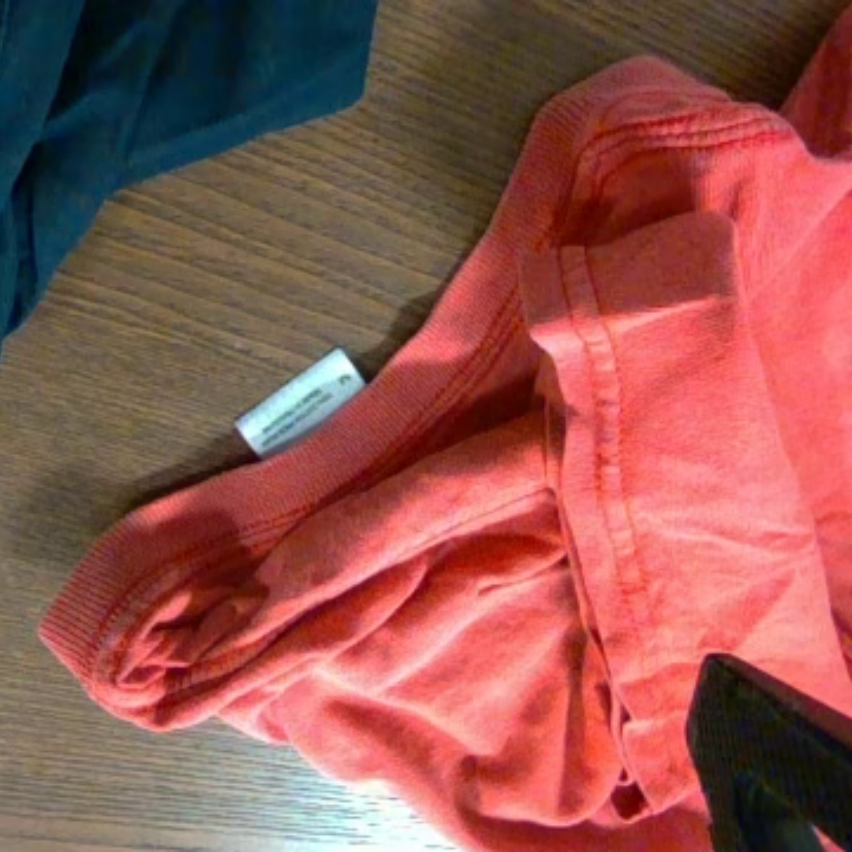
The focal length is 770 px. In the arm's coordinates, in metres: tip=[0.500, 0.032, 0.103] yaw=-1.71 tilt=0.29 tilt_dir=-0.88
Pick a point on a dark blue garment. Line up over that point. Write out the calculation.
Dark blue garment: at (29, 102)
Where the gripper would land: (241, 461)
Error right in the picture ~ -0.039 m
Error up in the picture ~ 0.078 m
Picture right, in the arm's axes = (cos(yaw), sin(yaw)) = (cos(-1.71), sin(-1.71)) = (-0.139, -0.990)
Picture up, in the arm's axes = (-sin(yaw), cos(yaw)) = (0.990, -0.139)
Move = error right * picture right + error up * picture up = -0.039 * (-0.139, -0.990) + 0.078 * (0.990, -0.139) = (0.083, 0.028) m
New position = tip + move = (0.500, 0.032) + (0.083, 0.028) = (0.583, 0.060) m
Length of the move = sqrt(0.083**2 + 0.028**2) = 0.088 m
Lined up already (within 0.02 m)? 0.088 >= 0.02, so no
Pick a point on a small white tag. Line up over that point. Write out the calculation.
Small white tag: at (313, 394)
Where the gripper would land: (241, 461)
Error right in the picture ~ 0.019 m
Error up in the picture ~ 0.016 m
Picture right, in the arm's axes = (cos(yaw), sin(yaw)) = (cos(-1.71), sin(-1.71)) = (-0.139, -0.990)
Picture up, in the arm's axes = (-sin(yaw), cos(yaw)) = (0.990, -0.139)
Move = error right * picture right + error up * picture up = 0.019 * (-0.139, -0.990) + 0.016 * (0.990, -0.139) = (0.013, -0.021) m
New position = tip + move = (0.500, 0.032) + (0.013, -0.021) = (0.513, 0.011) m
Length of the move = sqrt(0.013**2 + (-0.021)**2) = 0.025 m
Lined up already (within 0.02 m)? 0.025 >= 0.02, so no
